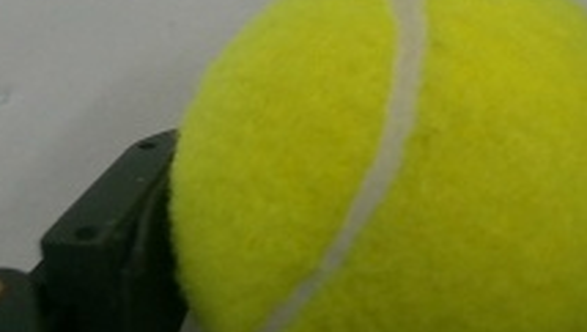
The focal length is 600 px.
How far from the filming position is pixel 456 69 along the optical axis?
55 millimetres

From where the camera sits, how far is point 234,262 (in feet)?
0.203

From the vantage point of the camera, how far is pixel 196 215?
6.6cm

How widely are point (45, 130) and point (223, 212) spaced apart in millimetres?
71

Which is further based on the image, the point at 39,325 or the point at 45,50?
the point at 45,50

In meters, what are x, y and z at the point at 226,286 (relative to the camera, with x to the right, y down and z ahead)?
(-0.007, 0.013, 0.063)

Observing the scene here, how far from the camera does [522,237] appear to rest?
0.173ft

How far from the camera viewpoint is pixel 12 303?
0.227ft

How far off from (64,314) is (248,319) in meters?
0.025

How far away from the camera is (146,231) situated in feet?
0.257

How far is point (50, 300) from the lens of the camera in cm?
7.4

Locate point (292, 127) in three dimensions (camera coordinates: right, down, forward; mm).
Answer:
(0, -4, 59)

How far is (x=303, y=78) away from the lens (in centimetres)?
5.9

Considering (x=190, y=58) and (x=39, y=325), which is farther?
(x=190, y=58)

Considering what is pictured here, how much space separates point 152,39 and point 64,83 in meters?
0.019

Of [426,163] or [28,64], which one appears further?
[28,64]
